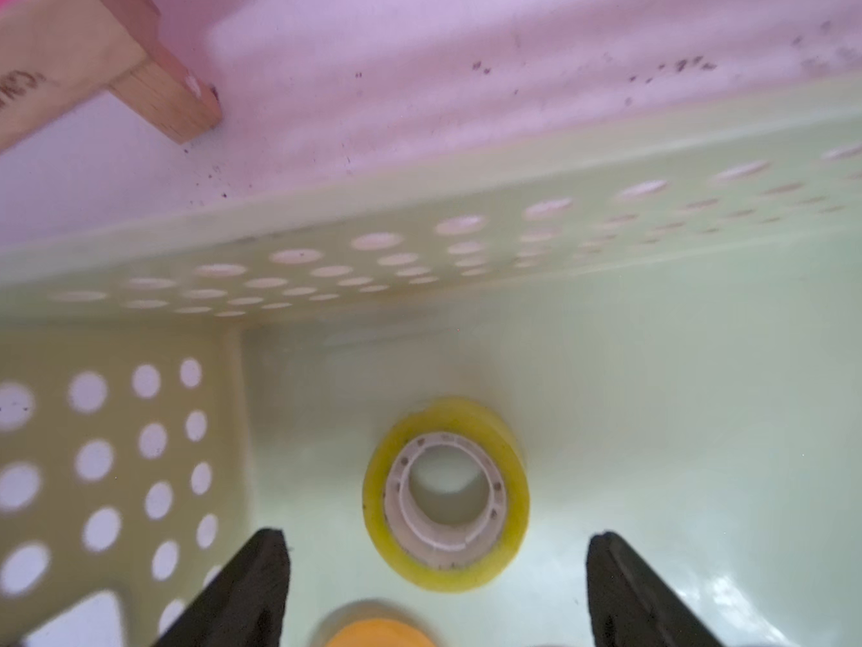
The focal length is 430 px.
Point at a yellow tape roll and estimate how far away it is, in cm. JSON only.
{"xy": [449, 559], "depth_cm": 12.5}
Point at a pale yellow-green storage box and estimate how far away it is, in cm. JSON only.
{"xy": [741, 298], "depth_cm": 13.0}
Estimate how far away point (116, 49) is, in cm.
10.5
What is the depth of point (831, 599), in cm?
12.6
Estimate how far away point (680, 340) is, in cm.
13.2
